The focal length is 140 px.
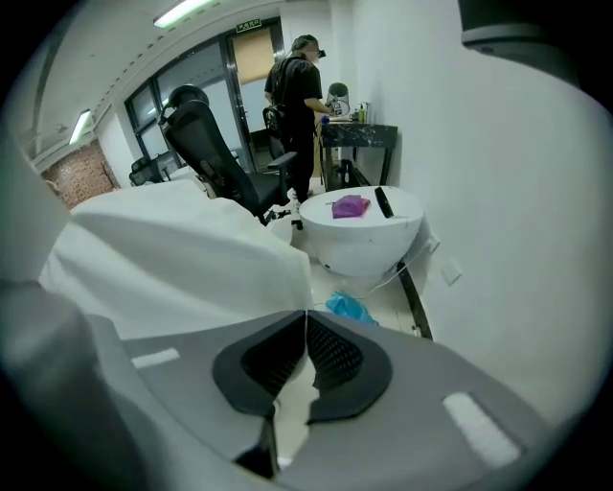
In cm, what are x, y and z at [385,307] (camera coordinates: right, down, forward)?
(48.2, 41.0, 78.9)

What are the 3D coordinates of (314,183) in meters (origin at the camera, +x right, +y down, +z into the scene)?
(0.105, -0.858, 2.076)

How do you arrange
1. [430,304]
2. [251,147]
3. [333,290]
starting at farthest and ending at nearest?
[251,147], [333,290], [430,304]

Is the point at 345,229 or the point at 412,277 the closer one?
the point at 345,229

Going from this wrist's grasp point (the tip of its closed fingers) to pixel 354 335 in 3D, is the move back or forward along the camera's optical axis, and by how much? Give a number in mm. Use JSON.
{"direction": "back", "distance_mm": 37}

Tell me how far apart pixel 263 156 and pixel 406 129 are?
235.0 cm

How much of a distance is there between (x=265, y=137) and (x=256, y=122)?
0.30 m

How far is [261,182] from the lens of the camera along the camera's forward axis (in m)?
0.93

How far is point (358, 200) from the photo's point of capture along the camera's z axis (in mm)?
693

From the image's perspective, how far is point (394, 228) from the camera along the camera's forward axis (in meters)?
0.60

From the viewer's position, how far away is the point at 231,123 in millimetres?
1858

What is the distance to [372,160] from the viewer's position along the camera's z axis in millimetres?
1130

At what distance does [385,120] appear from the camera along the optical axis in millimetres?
821

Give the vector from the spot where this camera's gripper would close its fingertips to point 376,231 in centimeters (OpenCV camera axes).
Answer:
(31.6, -9.5, 50.4)

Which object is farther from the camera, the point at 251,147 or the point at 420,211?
the point at 251,147

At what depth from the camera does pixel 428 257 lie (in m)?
0.62

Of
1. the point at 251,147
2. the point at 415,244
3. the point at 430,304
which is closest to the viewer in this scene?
the point at 430,304

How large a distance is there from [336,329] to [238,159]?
3.01m

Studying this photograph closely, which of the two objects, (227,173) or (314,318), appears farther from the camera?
(227,173)

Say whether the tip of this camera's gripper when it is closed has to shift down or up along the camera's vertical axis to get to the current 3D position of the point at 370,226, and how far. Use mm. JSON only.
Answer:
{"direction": "up", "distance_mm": 115}

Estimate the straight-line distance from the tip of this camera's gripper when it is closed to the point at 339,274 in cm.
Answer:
93.4

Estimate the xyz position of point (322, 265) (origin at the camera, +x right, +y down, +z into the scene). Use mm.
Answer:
(104, 171, 1013)

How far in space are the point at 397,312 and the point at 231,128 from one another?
3.20m

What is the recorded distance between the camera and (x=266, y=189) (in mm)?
842

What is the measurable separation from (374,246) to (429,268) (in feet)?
1.07

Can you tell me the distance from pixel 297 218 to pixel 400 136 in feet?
3.70

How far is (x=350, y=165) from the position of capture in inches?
42.52
